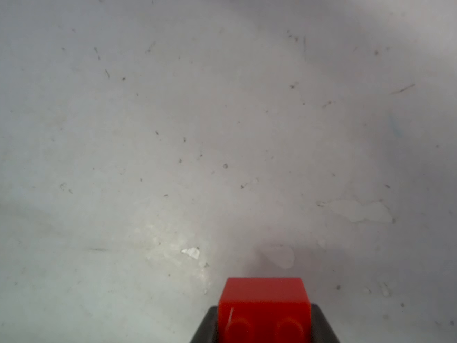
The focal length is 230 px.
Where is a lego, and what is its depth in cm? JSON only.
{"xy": [263, 306], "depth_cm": 7.8}
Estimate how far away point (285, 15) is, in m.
0.121
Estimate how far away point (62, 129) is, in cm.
12.0
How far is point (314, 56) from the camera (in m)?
0.121
